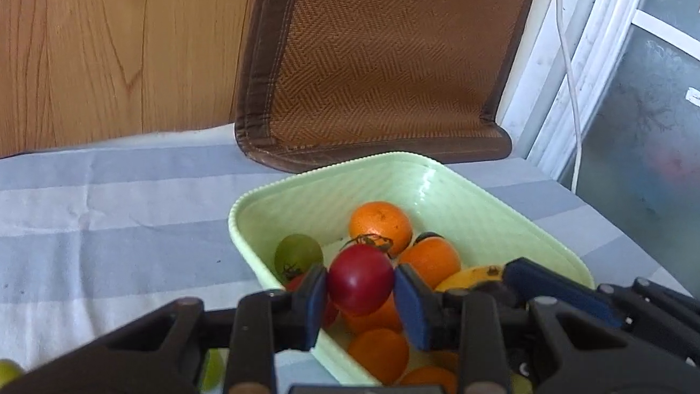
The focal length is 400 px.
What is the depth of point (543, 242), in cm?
24.4
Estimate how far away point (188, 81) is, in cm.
32.6
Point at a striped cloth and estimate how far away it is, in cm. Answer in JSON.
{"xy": [49, 251], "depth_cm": 18.8}
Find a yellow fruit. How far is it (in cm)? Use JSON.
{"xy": [486, 273], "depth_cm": 18.9}
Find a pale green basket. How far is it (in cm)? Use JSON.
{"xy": [313, 202], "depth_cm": 24.3}
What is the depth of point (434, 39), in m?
0.426
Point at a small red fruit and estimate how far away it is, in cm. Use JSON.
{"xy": [361, 277], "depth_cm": 13.9}
